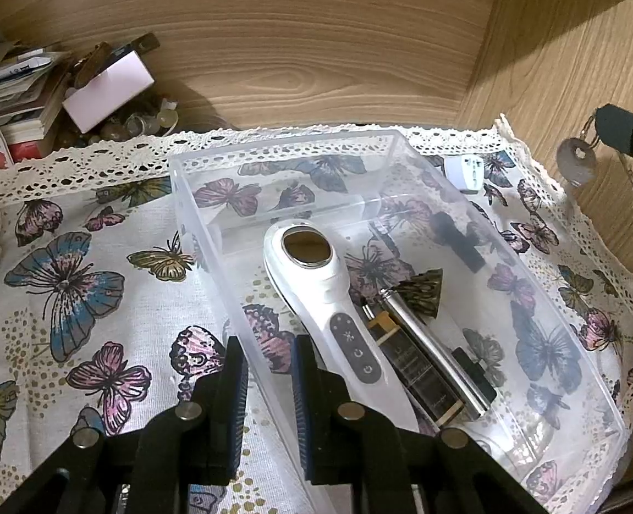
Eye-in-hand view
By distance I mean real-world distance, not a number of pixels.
What is the Euclidean distance between the spot at pixel column 223, row 64 and the spot at pixel column 287, row 90? Reply in plain English.
approx 8.1cm

In this picture, how far from the camera is the spot at pixel column 32, row 432? Reply in plain English.
About 11.1cm.

Please compute the straight-line distance between the spot at pixel column 472, row 248 and the spot at pixel column 59, row 246. Reply in plain English.
I get 29.5cm.

